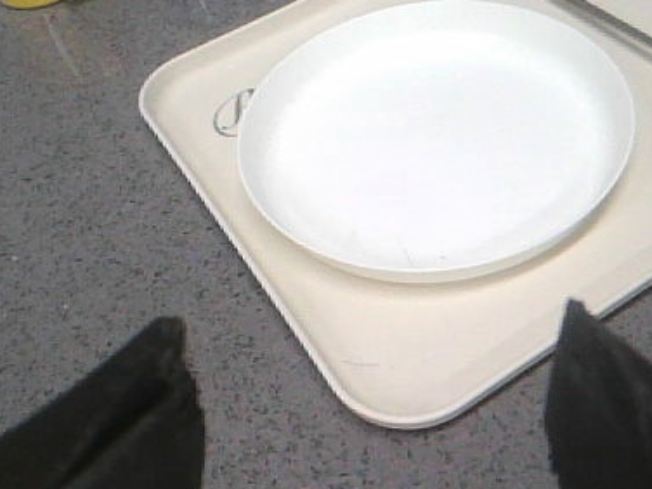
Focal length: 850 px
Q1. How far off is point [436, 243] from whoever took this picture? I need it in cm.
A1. Point [436, 243] sits about 36.3 centimetres away.

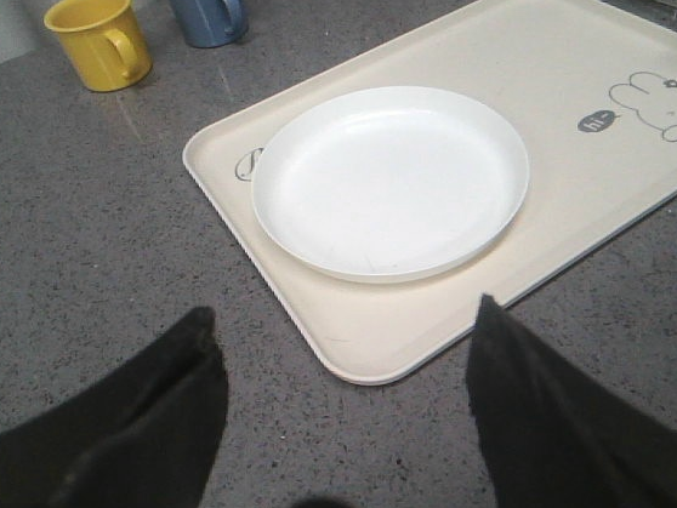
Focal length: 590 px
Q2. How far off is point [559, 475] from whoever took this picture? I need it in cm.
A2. Point [559, 475] sits about 8.2 centimetres away.

